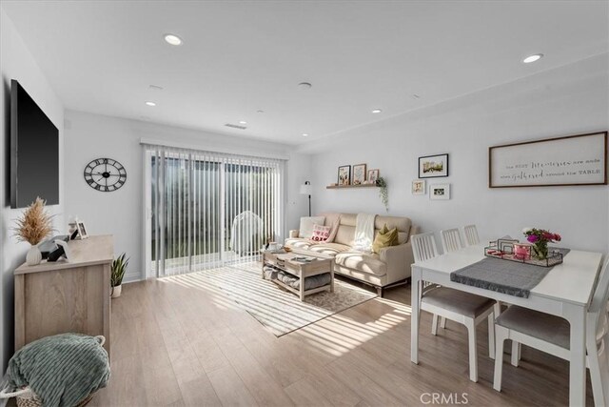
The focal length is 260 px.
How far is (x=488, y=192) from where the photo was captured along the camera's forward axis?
3.40 metres

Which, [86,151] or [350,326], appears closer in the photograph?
[350,326]

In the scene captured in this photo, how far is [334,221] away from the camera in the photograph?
5.38m

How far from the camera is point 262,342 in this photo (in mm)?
2354

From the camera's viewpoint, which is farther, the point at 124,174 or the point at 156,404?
the point at 124,174

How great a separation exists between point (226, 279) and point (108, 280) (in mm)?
2334

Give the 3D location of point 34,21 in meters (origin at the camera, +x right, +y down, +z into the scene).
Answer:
(-1.88, -1.27, 1.79)

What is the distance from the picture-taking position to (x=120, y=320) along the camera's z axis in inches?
109

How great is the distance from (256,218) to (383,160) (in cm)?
278

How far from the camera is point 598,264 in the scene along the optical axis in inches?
80.4

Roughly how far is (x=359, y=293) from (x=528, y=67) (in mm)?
3093

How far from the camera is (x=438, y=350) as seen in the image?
2.22 meters

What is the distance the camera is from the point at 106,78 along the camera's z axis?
2643 millimetres

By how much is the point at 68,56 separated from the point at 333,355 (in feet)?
11.3

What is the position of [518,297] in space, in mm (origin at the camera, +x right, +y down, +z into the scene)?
(1285, 567, 1542)

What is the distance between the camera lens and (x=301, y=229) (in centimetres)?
565

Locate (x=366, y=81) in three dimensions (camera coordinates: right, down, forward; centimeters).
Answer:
(66, -130, 273)

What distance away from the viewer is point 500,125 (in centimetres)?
329

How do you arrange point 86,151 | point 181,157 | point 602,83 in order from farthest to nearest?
point 181,157 → point 86,151 → point 602,83

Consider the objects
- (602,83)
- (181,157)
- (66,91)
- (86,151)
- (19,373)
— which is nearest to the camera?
(19,373)

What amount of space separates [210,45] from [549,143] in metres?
3.66

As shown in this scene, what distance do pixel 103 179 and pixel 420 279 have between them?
14.5ft

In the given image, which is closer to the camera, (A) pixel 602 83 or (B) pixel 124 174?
(A) pixel 602 83
